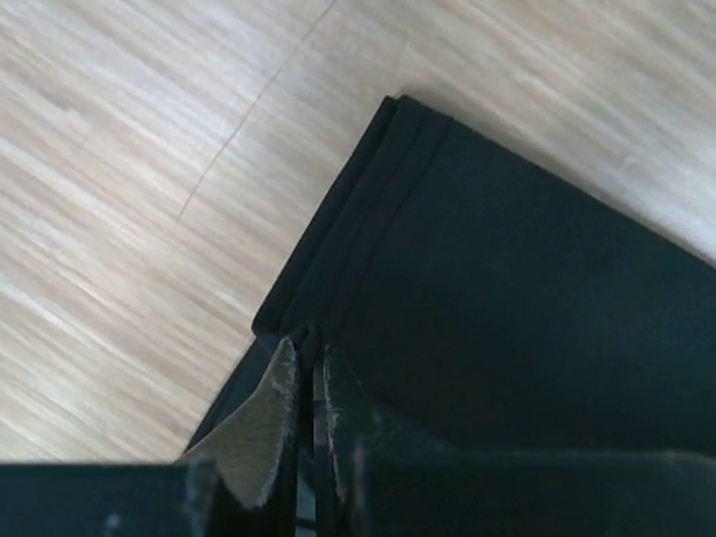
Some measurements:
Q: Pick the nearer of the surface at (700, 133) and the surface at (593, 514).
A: The surface at (593, 514).
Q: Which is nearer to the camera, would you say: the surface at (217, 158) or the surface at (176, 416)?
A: The surface at (217, 158).
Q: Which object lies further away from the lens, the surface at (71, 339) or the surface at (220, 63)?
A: The surface at (71, 339).
